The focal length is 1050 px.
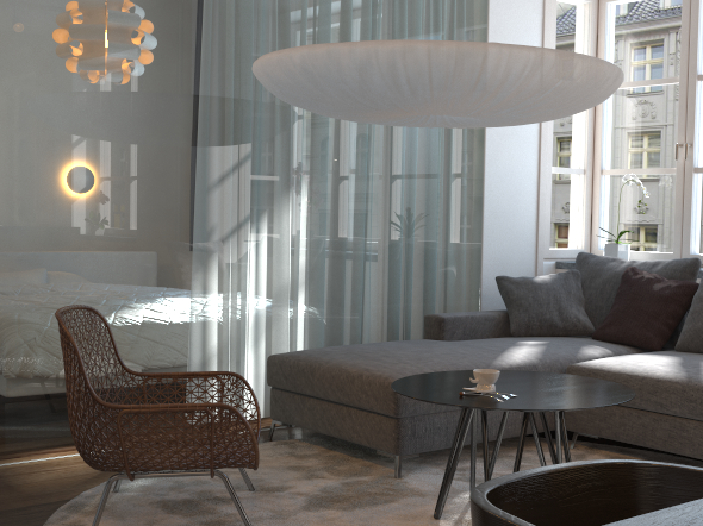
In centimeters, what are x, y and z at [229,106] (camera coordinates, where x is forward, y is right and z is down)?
(499, -56, -73)

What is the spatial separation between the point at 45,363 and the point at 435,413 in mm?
1646

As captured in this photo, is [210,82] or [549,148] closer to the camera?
[210,82]

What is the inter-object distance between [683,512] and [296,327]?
13.1 feet

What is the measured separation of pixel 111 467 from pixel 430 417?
54.1 inches

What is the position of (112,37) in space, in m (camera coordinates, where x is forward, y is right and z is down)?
(4.64, -1.02, -0.97)

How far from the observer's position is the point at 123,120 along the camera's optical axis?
15.4 ft

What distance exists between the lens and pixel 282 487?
408 cm

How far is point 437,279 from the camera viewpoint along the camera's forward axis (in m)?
5.82

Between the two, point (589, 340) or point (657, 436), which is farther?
point (589, 340)

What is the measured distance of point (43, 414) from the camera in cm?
454

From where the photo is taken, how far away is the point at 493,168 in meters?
6.04

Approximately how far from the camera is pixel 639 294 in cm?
529

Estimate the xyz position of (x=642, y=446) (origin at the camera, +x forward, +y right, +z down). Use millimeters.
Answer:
(4865, 1373, 869)

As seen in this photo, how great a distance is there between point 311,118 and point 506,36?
1.47 meters

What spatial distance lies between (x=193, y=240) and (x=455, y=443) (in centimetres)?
180

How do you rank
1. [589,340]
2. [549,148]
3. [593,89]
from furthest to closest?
[549,148] → [589,340] → [593,89]

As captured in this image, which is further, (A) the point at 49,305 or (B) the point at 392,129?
(B) the point at 392,129

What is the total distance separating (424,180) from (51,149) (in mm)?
2046

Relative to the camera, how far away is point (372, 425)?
4.33 m

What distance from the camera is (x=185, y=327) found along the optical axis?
16.1 ft

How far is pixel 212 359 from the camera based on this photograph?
500 cm

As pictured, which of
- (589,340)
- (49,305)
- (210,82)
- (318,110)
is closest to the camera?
(318,110)
